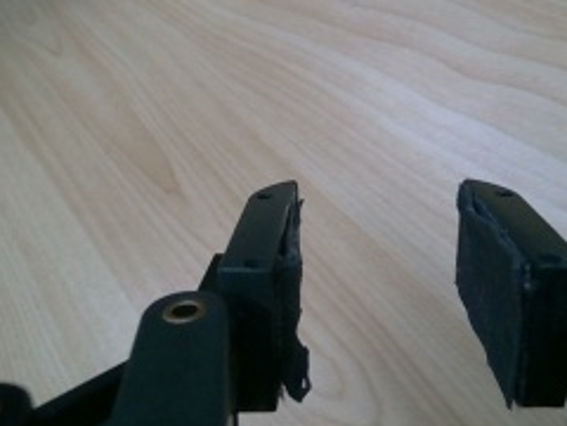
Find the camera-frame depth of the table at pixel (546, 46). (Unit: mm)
176 mm
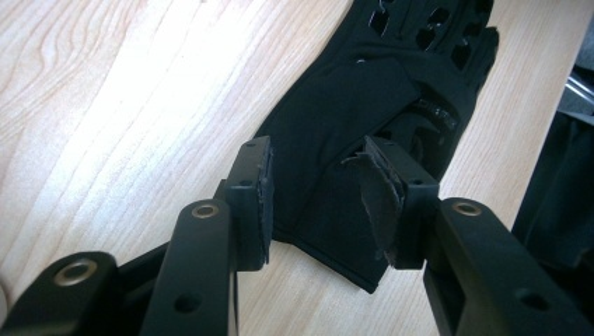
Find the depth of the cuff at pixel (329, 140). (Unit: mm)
164 mm
